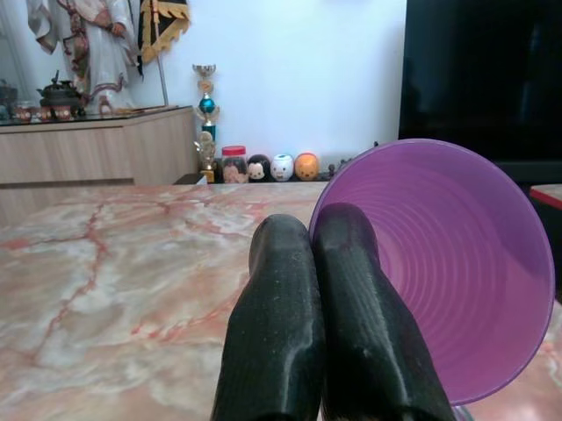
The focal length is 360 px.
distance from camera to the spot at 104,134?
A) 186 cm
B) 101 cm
B)
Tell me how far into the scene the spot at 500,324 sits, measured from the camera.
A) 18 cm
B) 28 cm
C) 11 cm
C)
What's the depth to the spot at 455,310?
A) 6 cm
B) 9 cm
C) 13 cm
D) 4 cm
C)
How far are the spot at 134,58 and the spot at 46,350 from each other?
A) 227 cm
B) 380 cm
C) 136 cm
C)
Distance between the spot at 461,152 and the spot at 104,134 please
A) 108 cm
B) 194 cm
A)
